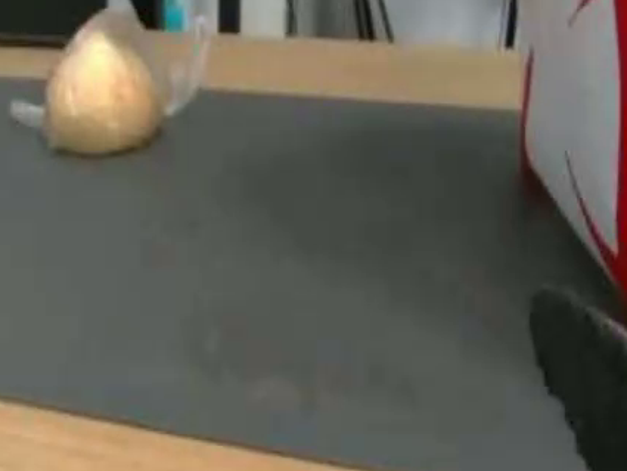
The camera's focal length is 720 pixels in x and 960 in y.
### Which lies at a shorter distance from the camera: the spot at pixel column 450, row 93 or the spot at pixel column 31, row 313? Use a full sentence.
The spot at pixel column 31, row 313 is nearer the lens.

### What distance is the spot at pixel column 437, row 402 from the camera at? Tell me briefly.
About 28.9 cm.

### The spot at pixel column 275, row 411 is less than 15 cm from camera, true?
no

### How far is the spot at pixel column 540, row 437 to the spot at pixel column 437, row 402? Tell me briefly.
3.7 cm or so.

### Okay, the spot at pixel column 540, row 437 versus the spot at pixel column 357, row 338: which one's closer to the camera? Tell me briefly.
the spot at pixel column 540, row 437

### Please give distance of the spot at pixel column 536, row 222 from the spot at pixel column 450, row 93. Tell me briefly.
Roughly 23.4 cm.

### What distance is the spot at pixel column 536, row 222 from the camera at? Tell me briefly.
Around 43.3 cm.

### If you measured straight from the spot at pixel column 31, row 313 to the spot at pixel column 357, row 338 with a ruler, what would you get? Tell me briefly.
They're about 14.8 cm apart.

